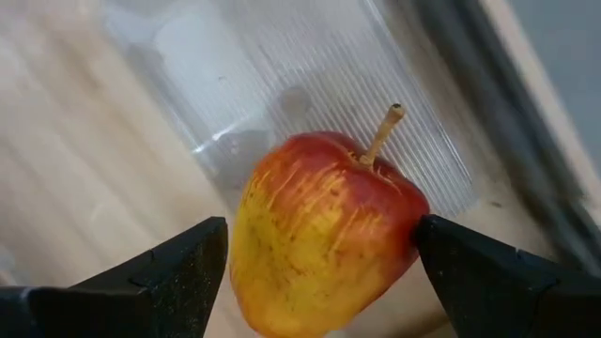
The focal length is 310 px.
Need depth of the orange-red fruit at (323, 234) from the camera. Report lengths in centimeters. About 8.7 centimetres.
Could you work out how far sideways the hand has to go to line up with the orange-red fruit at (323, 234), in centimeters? For the orange-red fruit at (323, 234): 0.3 centimetres to the left.
